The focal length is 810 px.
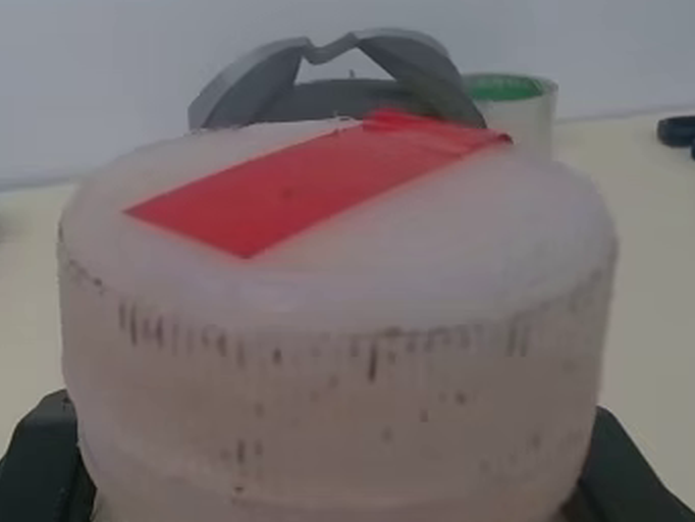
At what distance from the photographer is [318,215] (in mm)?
65

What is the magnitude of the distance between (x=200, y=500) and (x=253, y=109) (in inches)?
14.82

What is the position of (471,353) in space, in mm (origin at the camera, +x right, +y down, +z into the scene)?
(9, 7, 58)

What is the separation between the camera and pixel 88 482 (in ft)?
0.218

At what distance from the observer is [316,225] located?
6.3 centimetres

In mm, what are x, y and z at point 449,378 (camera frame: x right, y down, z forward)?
(7, 8, 58)

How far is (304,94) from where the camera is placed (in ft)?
1.469

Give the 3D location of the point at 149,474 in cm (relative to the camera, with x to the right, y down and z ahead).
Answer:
(-1.5, 1.6, 5.9)

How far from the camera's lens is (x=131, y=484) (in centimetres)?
6.0

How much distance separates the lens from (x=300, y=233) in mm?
62

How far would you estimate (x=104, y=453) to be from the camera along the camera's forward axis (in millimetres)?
61

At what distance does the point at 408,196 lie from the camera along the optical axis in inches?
2.67

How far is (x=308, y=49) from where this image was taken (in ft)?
1.451
